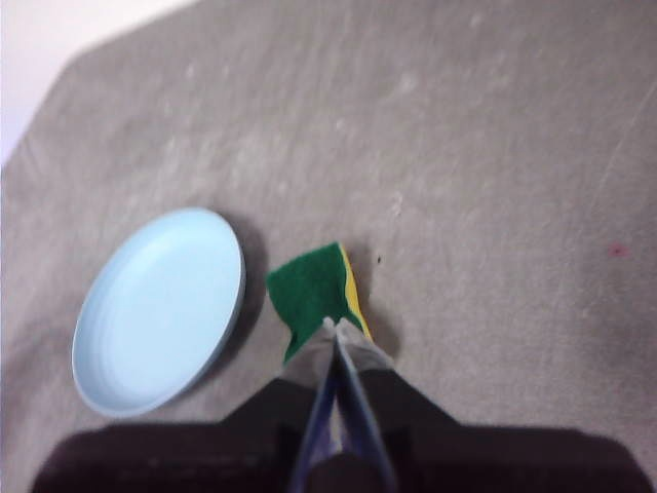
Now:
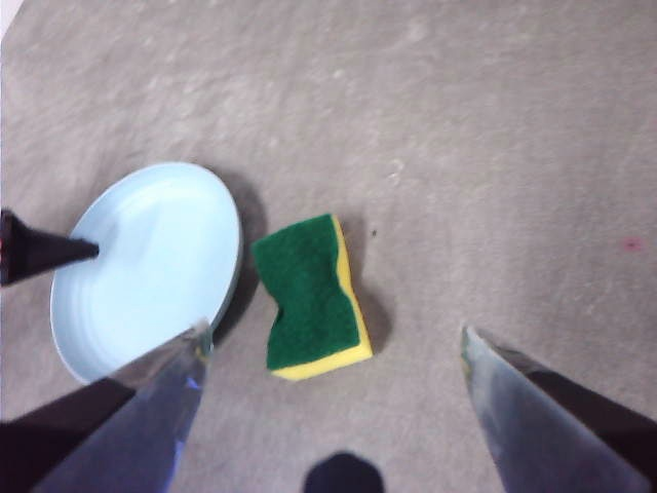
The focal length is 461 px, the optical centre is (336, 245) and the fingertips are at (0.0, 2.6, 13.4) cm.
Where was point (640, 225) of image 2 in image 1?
[623, 233]
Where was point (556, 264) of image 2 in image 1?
[550, 274]
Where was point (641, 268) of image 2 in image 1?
[628, 271]
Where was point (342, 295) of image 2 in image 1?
[351, 315]
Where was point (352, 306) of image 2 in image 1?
[361, 326]
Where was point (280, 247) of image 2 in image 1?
[291, 275]
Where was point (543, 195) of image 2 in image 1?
[532, 214]
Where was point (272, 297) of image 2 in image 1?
[285, 323]
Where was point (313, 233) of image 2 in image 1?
[322, 260]
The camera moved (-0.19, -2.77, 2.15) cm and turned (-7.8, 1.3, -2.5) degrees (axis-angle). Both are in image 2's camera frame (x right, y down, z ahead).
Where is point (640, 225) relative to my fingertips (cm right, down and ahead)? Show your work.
Match in image 1: (623, 233)
Lens distortion: small
Without the rotation = (623, 233) rotated by (7.8, -1.3, 2.5) degrees = (613, 183)
Shift in y = 183 - 225 = -42 px
Pixels from centre = 183 - 245 = -62 px
Depth = (focal length × move down - pixels from centre × move ahead) / shift = (461 × (-2.77) - (-62) × 2.15) / (-42) = (-1276.97 - (-133.3)) / (-42) = -1143.67 / (-42) = 27.2 cm
Right of the camera ≈ 17.8 cm
Down from the camera ≈ -1.2 cm
Offset = (right, down, depth) - fingertips = (17.8, -1.2, 27.2) - (0.0, 2.6, 13.4) = (17.8, -3.8, 13.8) cm
Between the fingers? no
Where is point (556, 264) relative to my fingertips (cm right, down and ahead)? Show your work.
Match in image 1: (550, 274)
Lens distortion: small
Without the rotation = (550, 274) rotated by (7.8, -1.3, 2.5) degrees = (537, 220)
Shift in y = 220 - 264 = -44 px
Pixels from centre = 220 - 245 = -25 px
Depth = (focal length × move down - pixels from centre × move ahead) / shift = (461 × (-2.77) - (-25) × 2.15) / (-44) = (-1276.97 - (-53.75)) / (-44) = -1223.22 / (-44) = 27.8 cm
Right of the camera = (x - centre x) × depth / focal length = (556 - 336) × 27.8 / 461 = 13.3 cm
Down from the camera = (y - centre y) × depth / focal length = (264 - 245) × 27.8 / 461 = 1.1 cm
Offset = (right, down, depth) - fingertips = (13.3, 1.1, 27.8) - (0.0, 2.6, 13.4) = (13.3, -1.5, 14.4) cm
Between the fingers? no
